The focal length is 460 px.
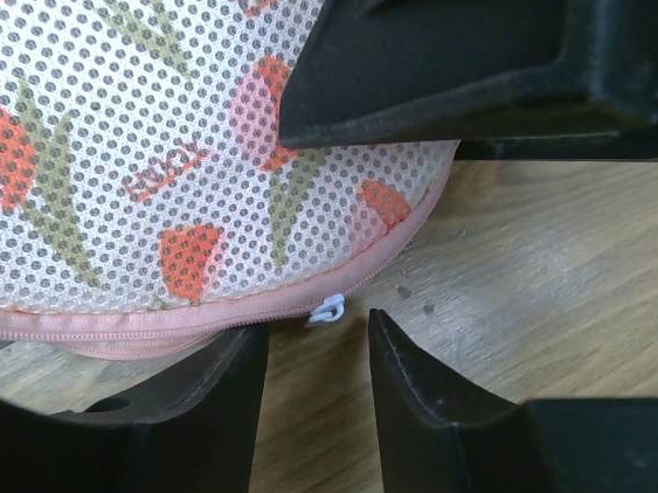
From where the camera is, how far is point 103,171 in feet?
0.370

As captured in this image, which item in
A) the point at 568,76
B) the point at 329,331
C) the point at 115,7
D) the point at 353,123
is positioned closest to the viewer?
the point at 568,76

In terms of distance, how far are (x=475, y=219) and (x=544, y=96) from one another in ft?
0.415

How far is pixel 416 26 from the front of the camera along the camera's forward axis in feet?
0.237

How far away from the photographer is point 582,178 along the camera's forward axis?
6.66 inches

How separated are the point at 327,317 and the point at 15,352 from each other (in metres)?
0.104

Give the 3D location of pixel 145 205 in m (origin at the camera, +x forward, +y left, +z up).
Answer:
(0.117, 0.047, 0.010)

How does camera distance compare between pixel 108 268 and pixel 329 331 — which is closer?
pixel 108 268

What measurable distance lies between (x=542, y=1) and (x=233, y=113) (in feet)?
0.268

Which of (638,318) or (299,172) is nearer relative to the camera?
(299,172)

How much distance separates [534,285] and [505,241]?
0.065 feet

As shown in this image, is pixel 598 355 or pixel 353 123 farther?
pixel 598 355

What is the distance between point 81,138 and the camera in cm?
10.9

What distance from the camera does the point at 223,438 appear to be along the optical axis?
0.292 ft

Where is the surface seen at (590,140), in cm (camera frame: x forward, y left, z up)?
(10.9, -6.3, 2.6)

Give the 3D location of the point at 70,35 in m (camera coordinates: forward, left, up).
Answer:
(0.103, 0.057, 0.047)

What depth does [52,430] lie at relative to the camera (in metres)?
0.041

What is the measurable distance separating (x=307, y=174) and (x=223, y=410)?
6.3 centimetres

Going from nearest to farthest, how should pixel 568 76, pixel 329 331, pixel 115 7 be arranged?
pixel 568 76
pixel 115 7
pixel 329 331

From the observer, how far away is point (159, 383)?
0.086m

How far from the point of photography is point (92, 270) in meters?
0.115

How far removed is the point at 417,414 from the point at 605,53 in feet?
0.170

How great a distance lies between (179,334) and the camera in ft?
0.410
